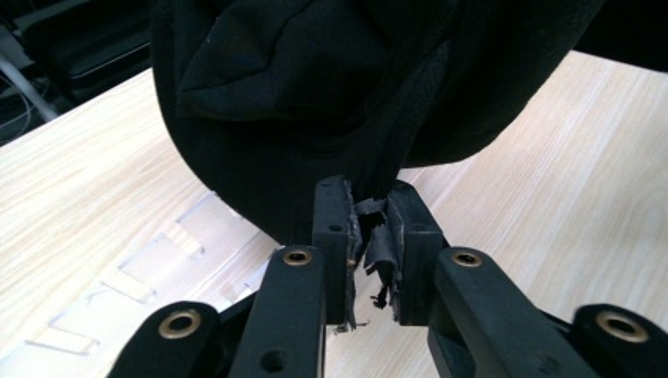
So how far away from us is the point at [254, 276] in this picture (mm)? about 244 millimeters
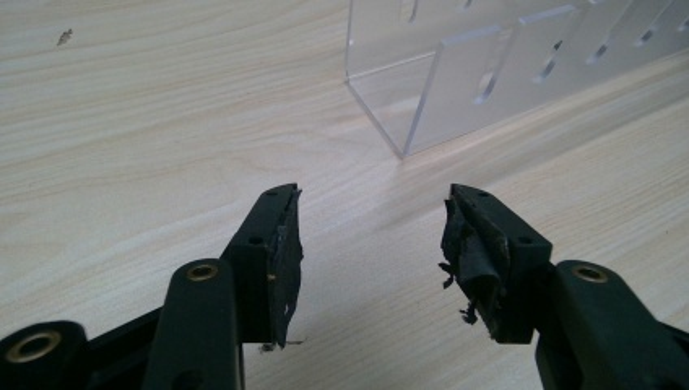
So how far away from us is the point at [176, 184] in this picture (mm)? about 169 millimeters
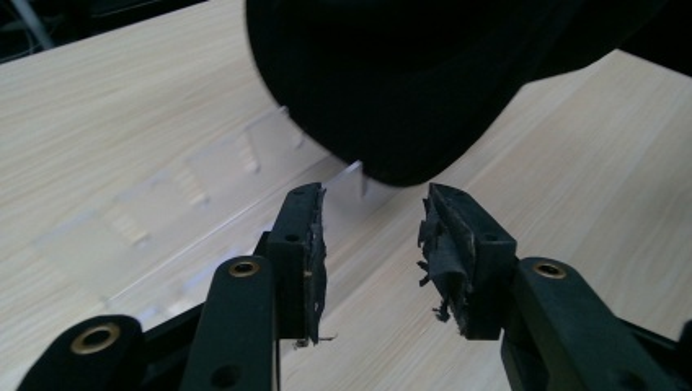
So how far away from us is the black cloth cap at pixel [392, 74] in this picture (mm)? about 173 millimeters
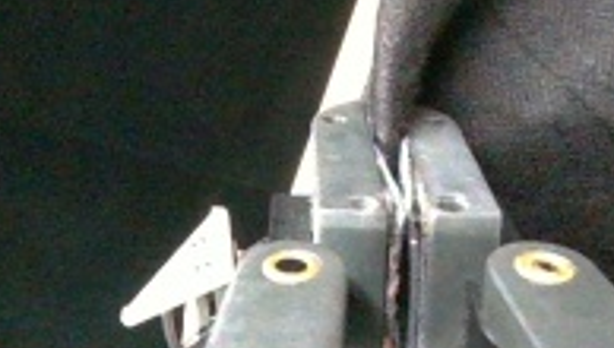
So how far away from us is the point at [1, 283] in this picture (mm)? about 1211 millimeters
